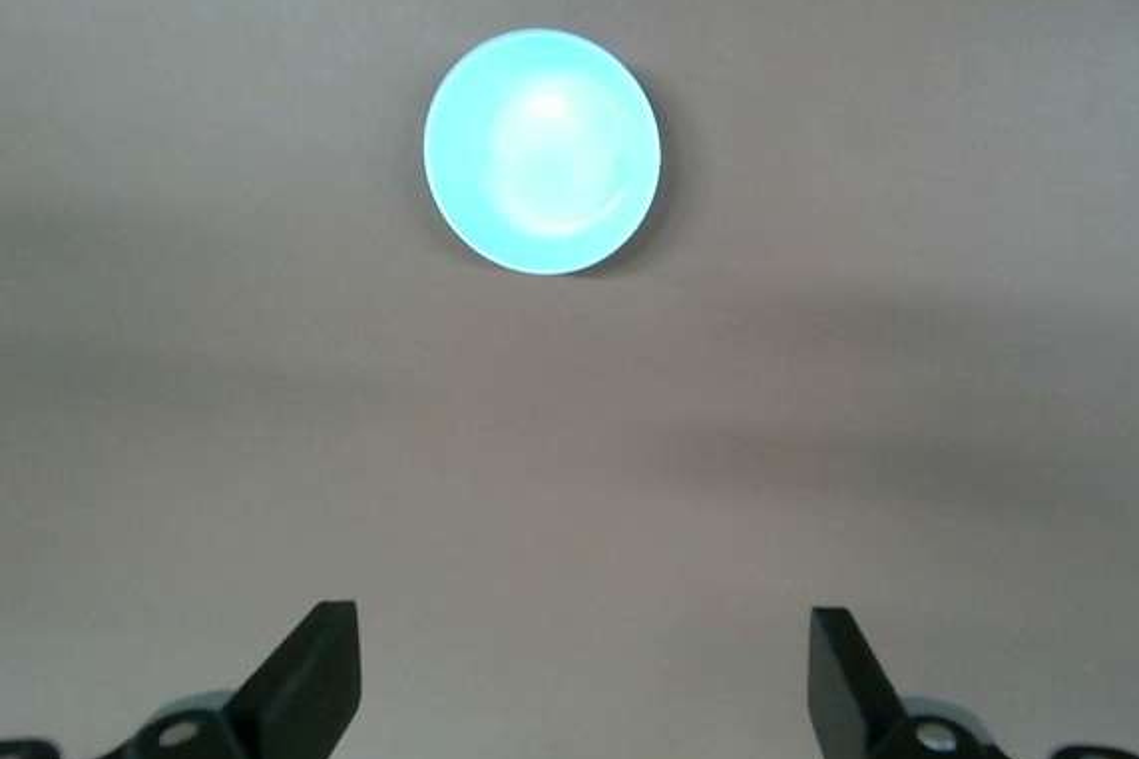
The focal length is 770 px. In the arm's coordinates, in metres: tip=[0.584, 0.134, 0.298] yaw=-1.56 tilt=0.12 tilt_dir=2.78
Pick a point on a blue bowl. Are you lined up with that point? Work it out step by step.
Blue bowl: pixel (542, 132)
Spot straight below the gripper: (641, 327)
Gap right in the picture ≈ -0.053 m
Gap up in the picture ≈ 0.114 m
Picture right, in the arm's axes = (cos(yaw), sin(yaw)) = (cos(-1.56), sin(-1.56)) = (0.011, -1.000)
Picture up, in the arm's axes = (-sin(yaw), cos(yaw)) = (1.000, 0.011)
Move = gap right × picture right + gap up × picture up = -0.053 × (0.011, -1.000) + 0.114 × (1.000, 0.011) = (0.113, 0.054) m
New position = tip + move = (0.584, 0.134) + (0.113, 0.054) = (0.697, 0.188) m
Length of the move = √(0.113² + 0.054²) = 0.125 m
Lined up (within 0.02 m)? 0.125 ≥ 0.02, so no
